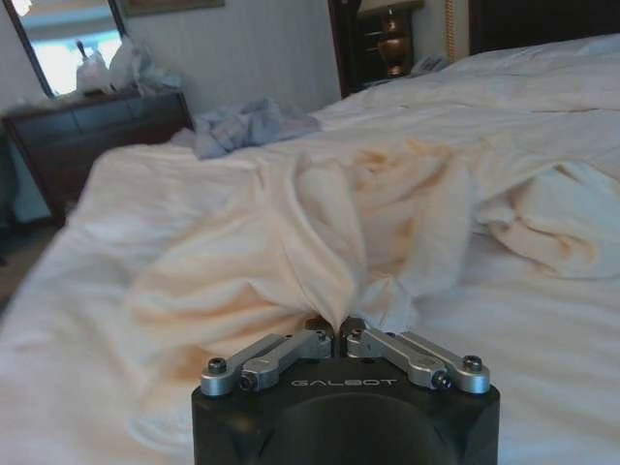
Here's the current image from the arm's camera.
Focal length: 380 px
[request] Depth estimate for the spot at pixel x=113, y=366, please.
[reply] From the viewpoint of this photo, the spot at pixel x=113, y=366 is 29.4 cm away.
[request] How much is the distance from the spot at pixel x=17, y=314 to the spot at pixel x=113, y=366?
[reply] The Euclidean distance from the spot at pixel x=17, y=314 to the spot at pixel x=113, y=366 measures 21.5 cm.
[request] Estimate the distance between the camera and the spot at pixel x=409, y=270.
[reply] The spot at pixel x=409, y=270 lies at roughly 30.2 cm from the camera.
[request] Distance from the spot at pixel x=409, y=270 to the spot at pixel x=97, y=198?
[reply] Measured point to point, the spot at pixel x=97, y=198 and the spot at pixel x=409, y=270 are 79.5 cm apart.
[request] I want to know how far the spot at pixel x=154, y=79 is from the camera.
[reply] The spot at pixel x=154, y=79 has a depth from the camera of 271.8 cm.
